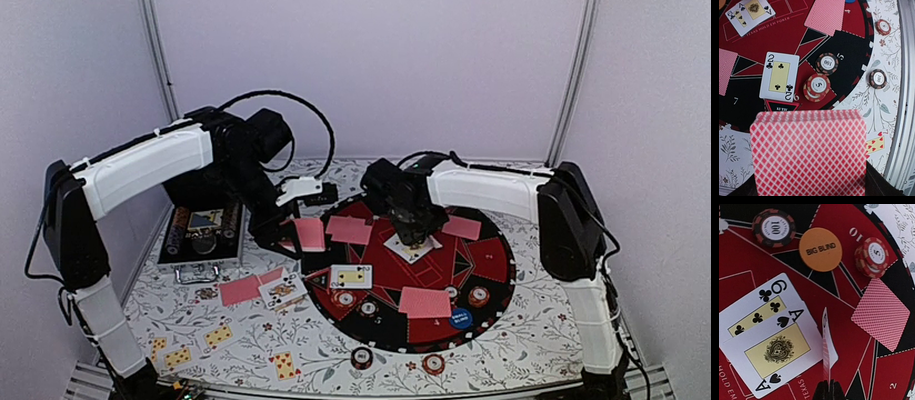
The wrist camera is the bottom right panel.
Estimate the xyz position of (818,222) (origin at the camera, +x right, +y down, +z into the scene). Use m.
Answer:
(0.001, -0.087, 0.171)

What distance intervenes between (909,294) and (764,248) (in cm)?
20.9

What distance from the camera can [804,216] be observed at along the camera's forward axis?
165mm

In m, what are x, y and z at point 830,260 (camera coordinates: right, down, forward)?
(0.013, -0.043, 0.170)

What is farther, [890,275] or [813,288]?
[890,275]

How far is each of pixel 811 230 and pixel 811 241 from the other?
1.3cm

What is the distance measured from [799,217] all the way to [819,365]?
155mm

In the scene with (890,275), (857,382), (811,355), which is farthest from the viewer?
(890,275)

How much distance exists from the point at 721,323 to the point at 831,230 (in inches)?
5.80

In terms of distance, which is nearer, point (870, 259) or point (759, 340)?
point (759, 340)

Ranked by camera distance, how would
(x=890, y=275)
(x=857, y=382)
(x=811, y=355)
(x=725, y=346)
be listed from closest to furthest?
(x=725, y=346)
(x=811, y=355)
(x=857, y=382)
(x=890, y=275)

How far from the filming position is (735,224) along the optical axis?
5.37 inches

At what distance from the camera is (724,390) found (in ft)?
0.408

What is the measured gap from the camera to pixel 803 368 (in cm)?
15.6

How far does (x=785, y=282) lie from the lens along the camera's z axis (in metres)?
0.154

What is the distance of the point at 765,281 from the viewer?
0.147 meters

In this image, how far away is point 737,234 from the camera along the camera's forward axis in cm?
13.7

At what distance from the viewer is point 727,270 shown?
0.438 ft

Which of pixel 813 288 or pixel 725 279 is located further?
pixel 813 288

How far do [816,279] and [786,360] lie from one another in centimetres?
8.5

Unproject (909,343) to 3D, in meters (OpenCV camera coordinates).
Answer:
(0.139, 0.063, 0.222)

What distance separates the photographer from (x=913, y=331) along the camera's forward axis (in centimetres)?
22.7

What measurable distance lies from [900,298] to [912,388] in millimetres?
159
